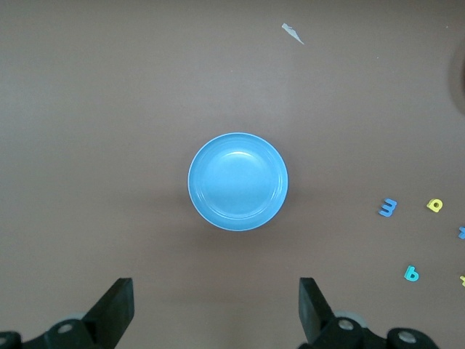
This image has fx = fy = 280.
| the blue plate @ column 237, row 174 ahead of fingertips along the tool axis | 16 inches. |
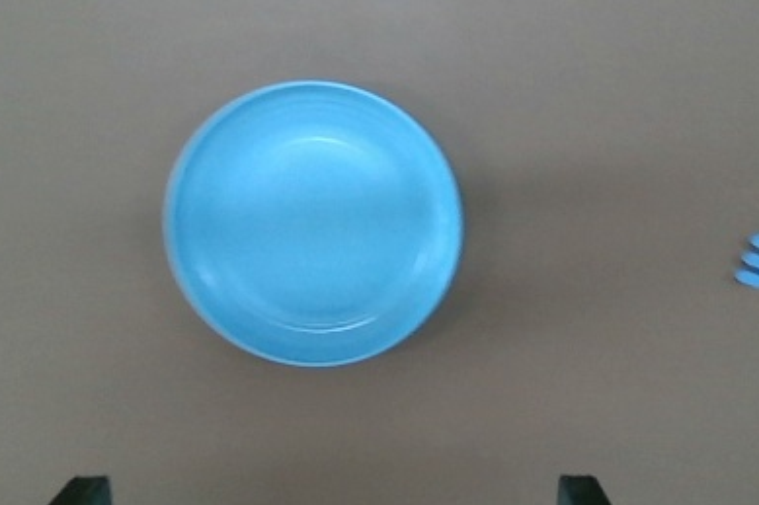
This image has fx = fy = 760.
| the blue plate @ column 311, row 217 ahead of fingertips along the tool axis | 14 inches. |
